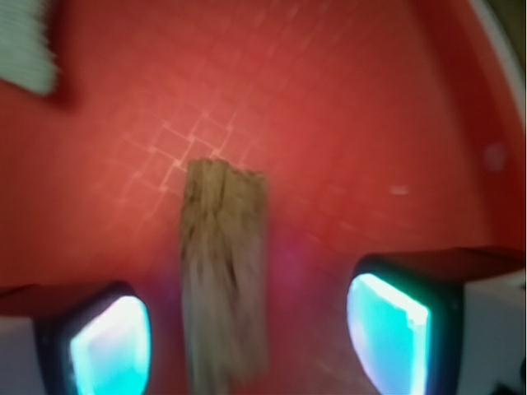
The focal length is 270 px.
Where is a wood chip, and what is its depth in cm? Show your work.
Location: (225, 271)
Endpoints: (181, 276), (264, 276)
Size in pixels = 264 − 181 = 83 px
Real size ≈ 2.1 cm
Depth = focal length × real size / size in pixels = 270 × 2.1 / 83 = 6.8 cm
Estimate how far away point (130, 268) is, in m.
0.073
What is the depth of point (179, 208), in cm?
7.5
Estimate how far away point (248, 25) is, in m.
0.080
